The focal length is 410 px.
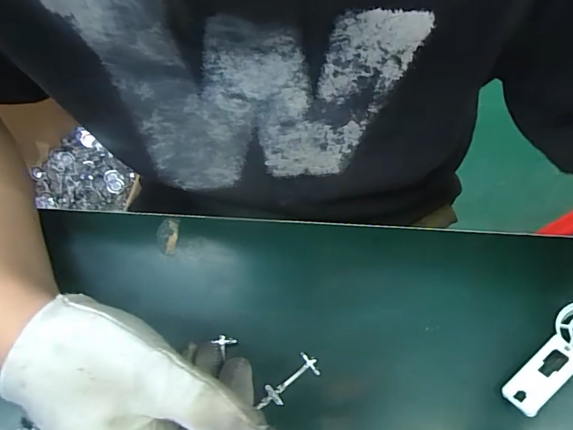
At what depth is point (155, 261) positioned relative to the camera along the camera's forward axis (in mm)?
313

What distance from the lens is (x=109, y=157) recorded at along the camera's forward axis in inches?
49.97

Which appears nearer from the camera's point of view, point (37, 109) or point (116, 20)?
point (116, 20)

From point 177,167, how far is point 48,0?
0.138 meters

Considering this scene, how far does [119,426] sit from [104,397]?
0.014m

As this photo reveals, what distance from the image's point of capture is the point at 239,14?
27.0 centimetres

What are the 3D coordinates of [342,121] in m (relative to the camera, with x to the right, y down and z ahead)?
(0.049, -0.075, 0.352)

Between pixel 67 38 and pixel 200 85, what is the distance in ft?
0.284

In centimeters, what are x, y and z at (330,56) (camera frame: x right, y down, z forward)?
(3.3, -10.7, 30.2)

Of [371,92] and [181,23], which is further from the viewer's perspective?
[371,92]

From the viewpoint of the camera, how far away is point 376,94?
317 mm

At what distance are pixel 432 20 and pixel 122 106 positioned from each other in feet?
0.761

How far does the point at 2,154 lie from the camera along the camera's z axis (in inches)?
12.53

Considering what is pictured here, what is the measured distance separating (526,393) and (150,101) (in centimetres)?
34.7

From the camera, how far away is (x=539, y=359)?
253 millimetres

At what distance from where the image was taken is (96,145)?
1278 millimetres

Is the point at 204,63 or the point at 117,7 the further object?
the point at 204,63

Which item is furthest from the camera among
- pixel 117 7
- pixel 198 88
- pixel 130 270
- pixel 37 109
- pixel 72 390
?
pixel 37 109

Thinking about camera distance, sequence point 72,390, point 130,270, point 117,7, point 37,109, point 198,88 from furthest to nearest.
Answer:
point 37,109 → point 198,88 → point 130,270 → point 117,7 → point 72,390

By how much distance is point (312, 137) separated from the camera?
36.3cm

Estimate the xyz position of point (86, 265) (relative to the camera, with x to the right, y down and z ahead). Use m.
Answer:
(-0.132, 0.036, 0.288)

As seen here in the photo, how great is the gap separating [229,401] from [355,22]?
9.11 inches

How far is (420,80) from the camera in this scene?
29.6cm
